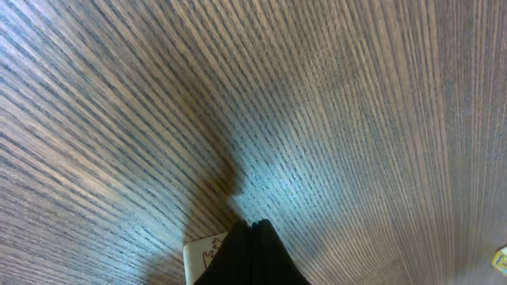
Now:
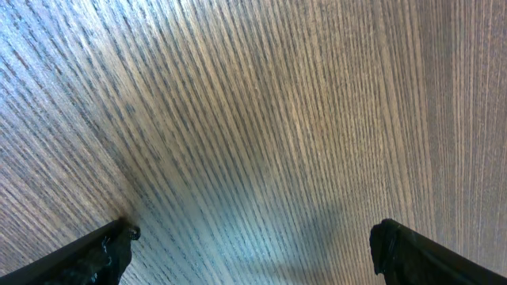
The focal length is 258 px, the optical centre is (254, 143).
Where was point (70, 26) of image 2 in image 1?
out of view
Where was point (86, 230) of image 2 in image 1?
moved
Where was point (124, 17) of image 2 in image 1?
out of view
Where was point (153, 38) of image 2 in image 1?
out of view
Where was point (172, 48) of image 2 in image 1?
out of view
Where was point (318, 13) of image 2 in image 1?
out of view
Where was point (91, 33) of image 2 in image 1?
out of view
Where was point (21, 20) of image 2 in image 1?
out of view
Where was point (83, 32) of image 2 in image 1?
out of view
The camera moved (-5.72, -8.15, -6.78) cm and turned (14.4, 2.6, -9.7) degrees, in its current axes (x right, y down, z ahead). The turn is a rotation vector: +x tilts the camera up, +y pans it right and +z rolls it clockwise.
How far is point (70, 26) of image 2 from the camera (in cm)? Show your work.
Same point in image 1: out of view, so can't triangulate
Estimated depth ≈ 7.3 cm
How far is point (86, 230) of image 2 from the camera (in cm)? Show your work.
Same point in image 1: it moved, so can't triangulate
Estimated depth ≈ 9.6 cm
